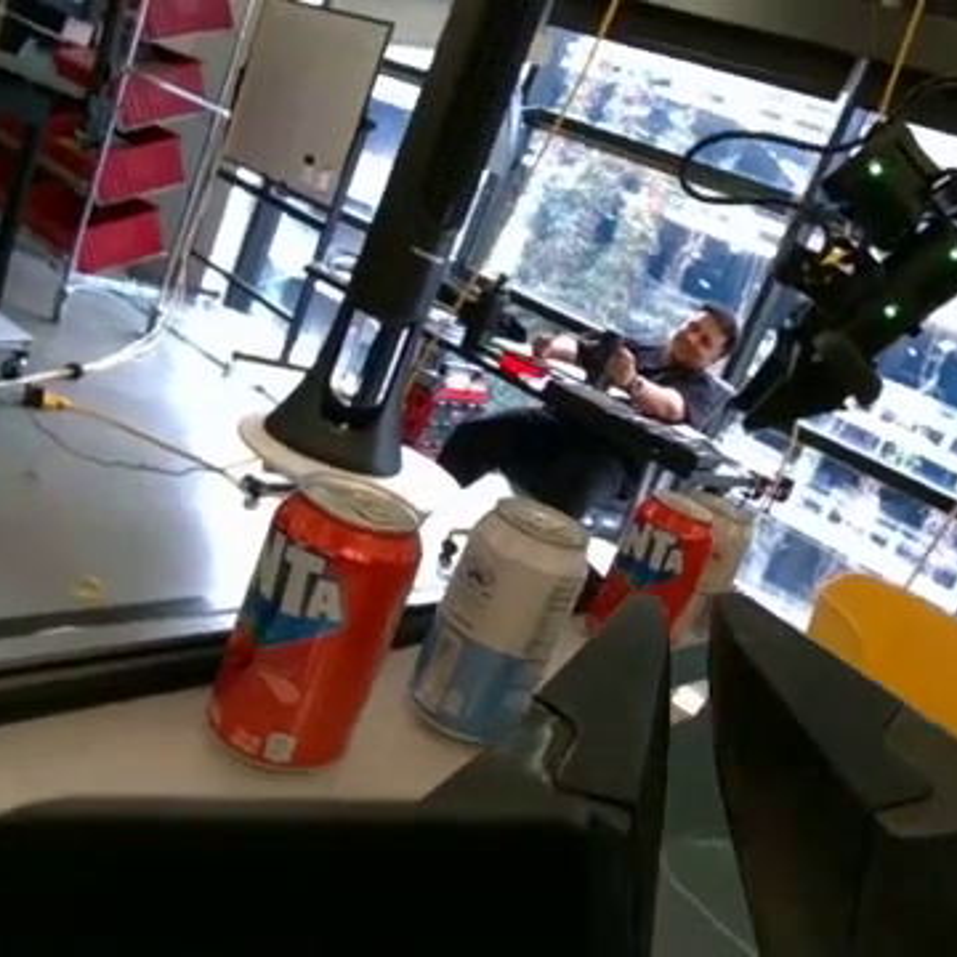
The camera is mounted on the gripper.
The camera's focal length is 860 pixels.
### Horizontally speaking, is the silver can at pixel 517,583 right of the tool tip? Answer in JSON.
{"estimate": false}

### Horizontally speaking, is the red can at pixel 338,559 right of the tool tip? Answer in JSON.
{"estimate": false}

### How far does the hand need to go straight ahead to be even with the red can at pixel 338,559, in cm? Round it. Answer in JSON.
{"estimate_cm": 22}

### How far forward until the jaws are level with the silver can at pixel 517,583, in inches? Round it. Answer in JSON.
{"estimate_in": 12}

